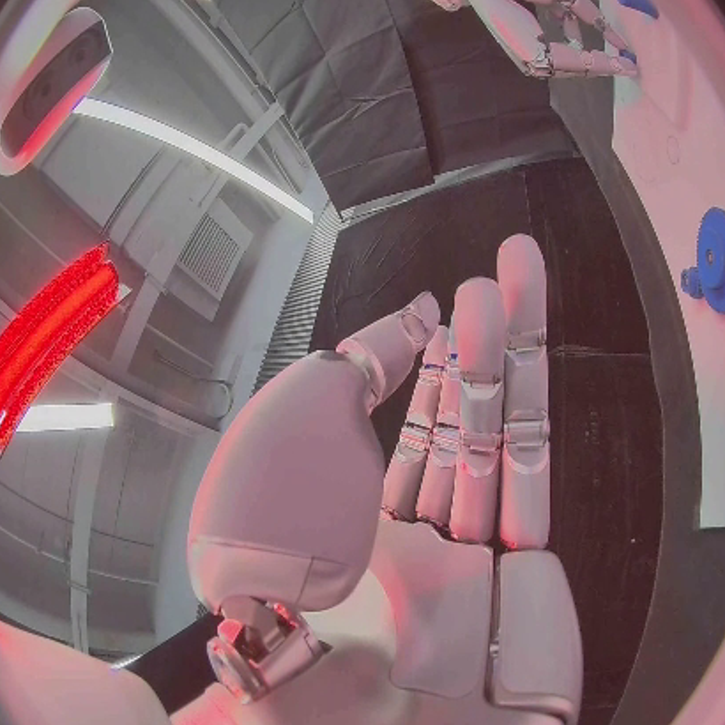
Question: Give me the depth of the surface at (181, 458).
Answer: I'd estimate 50.2 in.

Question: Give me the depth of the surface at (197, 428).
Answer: I'd estimate 53.4 in.

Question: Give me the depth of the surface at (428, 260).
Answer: I'd estimate 36.6 in.

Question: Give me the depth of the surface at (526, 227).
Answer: I'd estimate 29.3 in.

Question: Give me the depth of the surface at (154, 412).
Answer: I'd estimate 44.0 in.

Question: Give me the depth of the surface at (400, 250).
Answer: I'd estimate 41.3 in.

